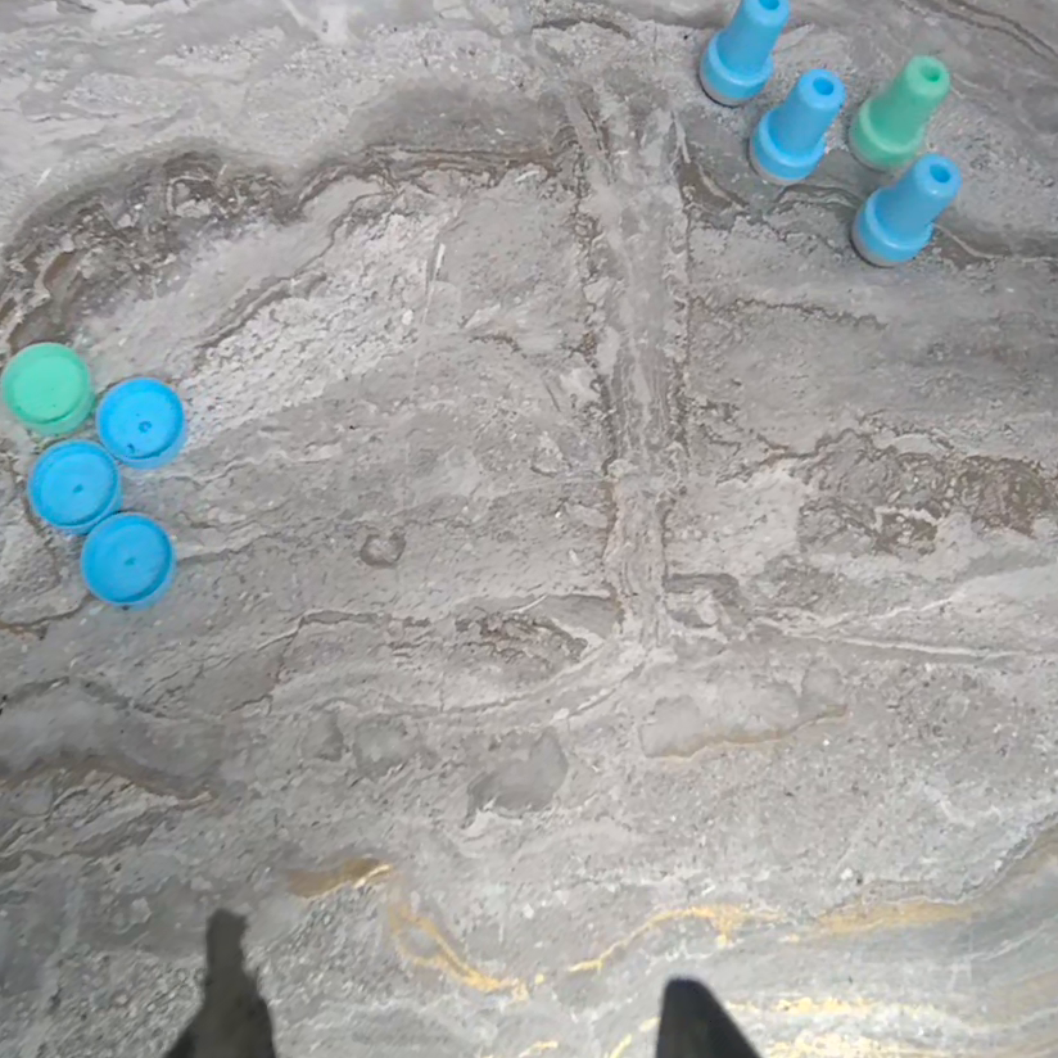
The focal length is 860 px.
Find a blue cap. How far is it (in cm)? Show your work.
Location: (127, 559)
Edges: (85, 541), (170, 580)
Size in pixels = √((170 - 85)² + (580 - 541)²) = 94 px
Physical size ≈ 2.7 cm
Depth = focal length × physical size / size in pixels = 860 × 2.7 / 94 = 24.7 cm
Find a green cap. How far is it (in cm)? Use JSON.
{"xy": [889, 125], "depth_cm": 32.0}
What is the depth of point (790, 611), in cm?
28.2
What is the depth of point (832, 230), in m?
0.326
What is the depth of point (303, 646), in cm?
26.1
